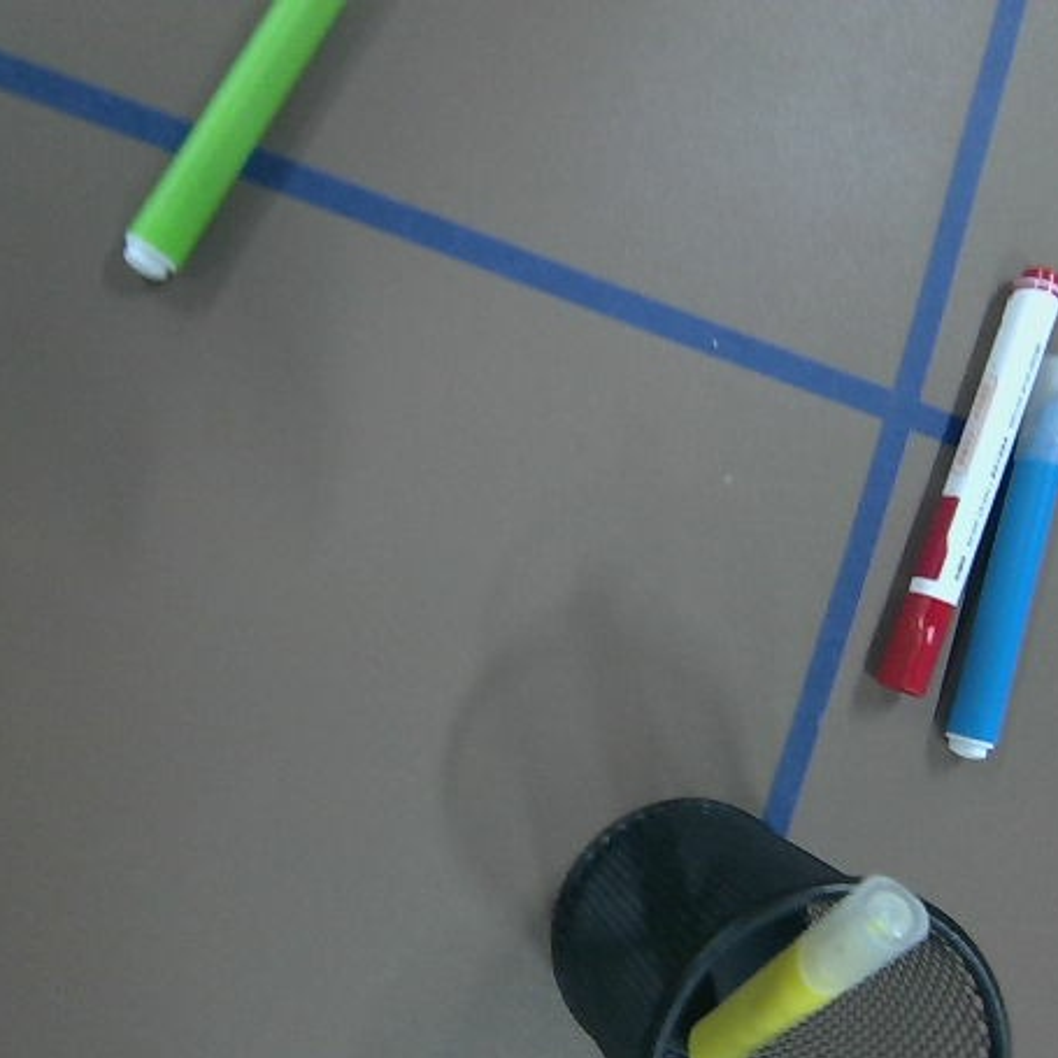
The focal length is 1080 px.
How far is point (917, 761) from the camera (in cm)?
35.1
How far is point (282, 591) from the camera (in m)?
0.30
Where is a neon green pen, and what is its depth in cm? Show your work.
Location: (177, 210)
Endpoints: (202, 113), (253, 145)
Span in pixels = √((253 − 202)² + (145 − 113)²) = 60 px
Actual span ≈ 1.5 cm
Depth = focal length × actual span ÷ span in pixels = 1080 × 1.5 ÷ 60 = 27.0 cm
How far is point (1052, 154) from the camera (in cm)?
35.7
